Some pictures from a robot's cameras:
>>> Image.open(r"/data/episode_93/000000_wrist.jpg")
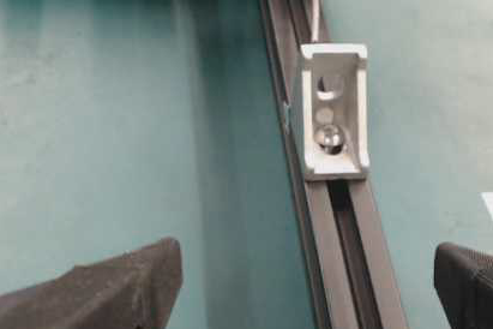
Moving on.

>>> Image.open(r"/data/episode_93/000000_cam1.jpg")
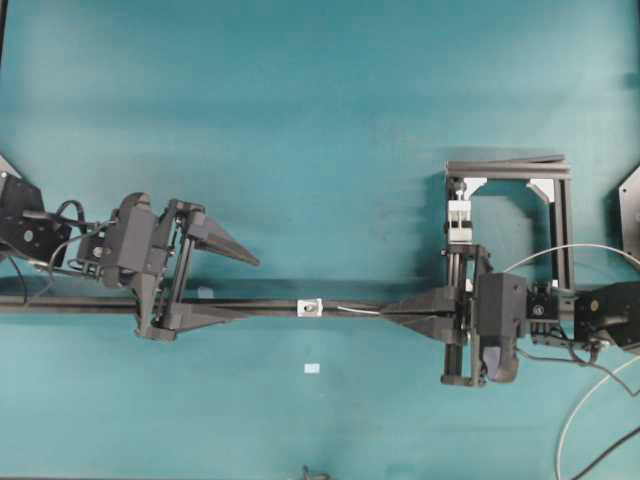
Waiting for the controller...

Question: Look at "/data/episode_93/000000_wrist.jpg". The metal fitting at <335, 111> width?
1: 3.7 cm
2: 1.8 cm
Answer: 2

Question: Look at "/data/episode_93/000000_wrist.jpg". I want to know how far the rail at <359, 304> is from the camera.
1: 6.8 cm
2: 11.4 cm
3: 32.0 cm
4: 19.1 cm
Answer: 4

